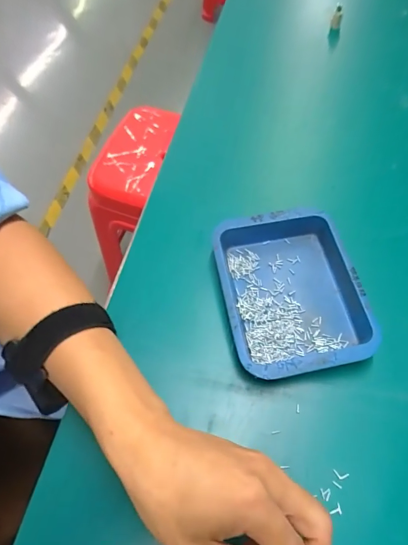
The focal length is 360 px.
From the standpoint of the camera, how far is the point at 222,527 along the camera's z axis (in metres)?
0.173

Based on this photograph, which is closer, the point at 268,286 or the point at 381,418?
the point at 381,418

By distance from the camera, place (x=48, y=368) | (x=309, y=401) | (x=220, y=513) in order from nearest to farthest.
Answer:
(x=220, y=513) → (x=48, y=368) → (x=309, y=401)

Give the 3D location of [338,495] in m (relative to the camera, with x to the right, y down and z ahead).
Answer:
(0.100, 0.166, 0.244)

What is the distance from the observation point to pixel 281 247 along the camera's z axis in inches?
14.05

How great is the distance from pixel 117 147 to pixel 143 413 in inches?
28.02

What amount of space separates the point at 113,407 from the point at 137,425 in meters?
0.018

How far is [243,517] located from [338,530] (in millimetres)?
115

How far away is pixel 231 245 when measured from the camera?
1.186 ft

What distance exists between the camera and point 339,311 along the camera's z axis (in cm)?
30.5

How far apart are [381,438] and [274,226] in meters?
0.209

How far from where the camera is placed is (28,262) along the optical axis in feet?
0.912

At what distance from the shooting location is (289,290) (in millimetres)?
331

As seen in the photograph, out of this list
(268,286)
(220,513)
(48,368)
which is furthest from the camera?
(268,286)

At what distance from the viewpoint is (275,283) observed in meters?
0.336

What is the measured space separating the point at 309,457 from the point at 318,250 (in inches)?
7.38

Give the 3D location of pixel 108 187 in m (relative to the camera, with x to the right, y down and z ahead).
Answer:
(-0.179, -0.160, 0.759)

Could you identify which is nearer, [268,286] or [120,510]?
[120,510]

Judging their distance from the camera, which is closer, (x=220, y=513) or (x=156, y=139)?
(x=220, y=513)

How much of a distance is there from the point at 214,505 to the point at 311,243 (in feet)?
0.824

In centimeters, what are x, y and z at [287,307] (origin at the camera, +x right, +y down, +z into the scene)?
(7.7, 3.3, 32.0)

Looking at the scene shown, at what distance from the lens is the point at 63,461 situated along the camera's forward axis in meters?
0.273

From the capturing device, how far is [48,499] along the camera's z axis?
0.861 ft
